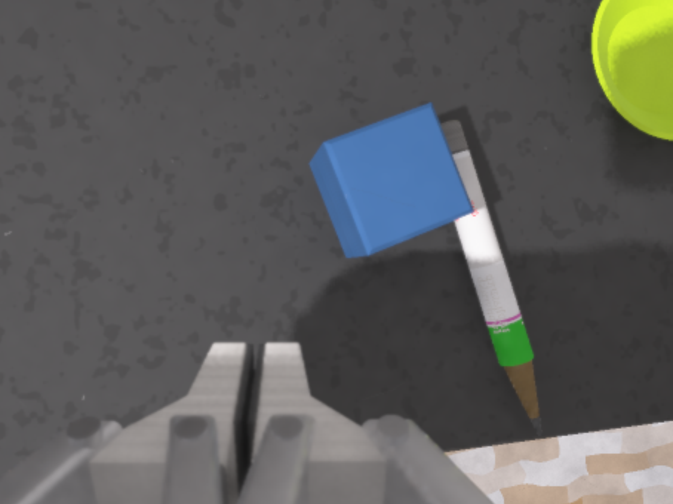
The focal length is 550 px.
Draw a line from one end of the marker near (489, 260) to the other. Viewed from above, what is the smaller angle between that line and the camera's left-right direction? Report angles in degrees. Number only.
72
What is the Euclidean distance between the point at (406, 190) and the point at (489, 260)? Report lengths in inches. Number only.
2
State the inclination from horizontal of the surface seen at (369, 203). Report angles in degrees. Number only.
0
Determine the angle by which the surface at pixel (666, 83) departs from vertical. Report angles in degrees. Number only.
90
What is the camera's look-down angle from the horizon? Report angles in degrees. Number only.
80
